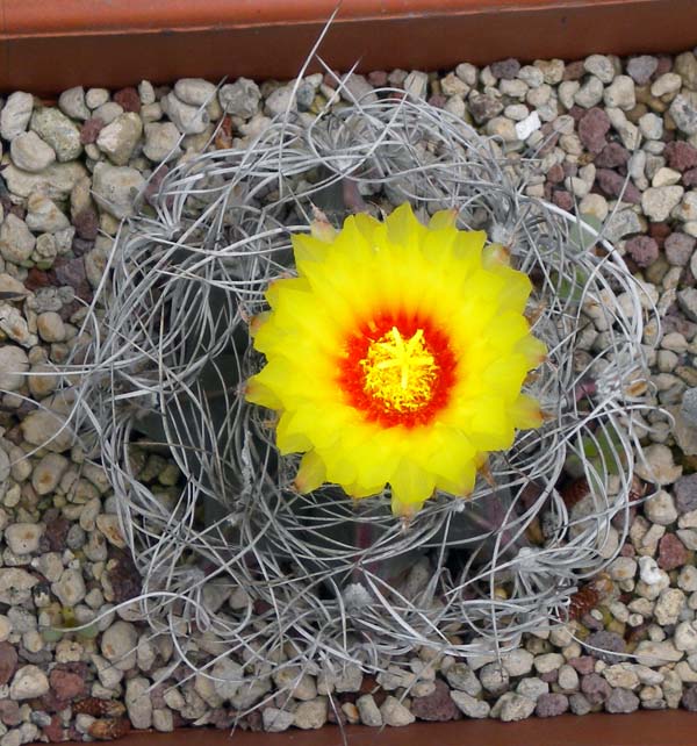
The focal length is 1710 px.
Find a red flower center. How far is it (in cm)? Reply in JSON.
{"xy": [397, 370], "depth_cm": 35.2}
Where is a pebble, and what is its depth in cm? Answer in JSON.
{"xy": [57, 133], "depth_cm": 47.1}
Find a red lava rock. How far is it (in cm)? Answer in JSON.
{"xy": [123, 575], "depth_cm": 45.9}
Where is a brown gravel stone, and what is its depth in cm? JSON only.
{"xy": [436, 704], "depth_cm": 45.2}
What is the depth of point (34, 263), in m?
0.470
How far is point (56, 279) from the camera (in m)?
0.471
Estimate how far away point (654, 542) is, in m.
0.462
